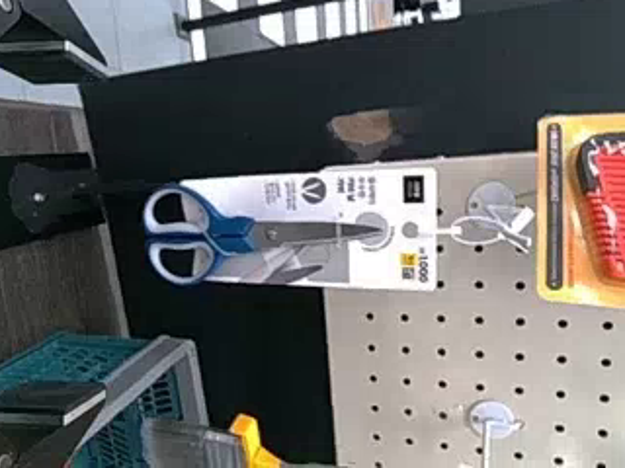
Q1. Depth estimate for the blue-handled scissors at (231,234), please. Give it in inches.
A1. ~11.2 in.

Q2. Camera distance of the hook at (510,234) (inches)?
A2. ~9.0 in.

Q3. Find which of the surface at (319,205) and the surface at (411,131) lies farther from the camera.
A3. The surface at (411,131).

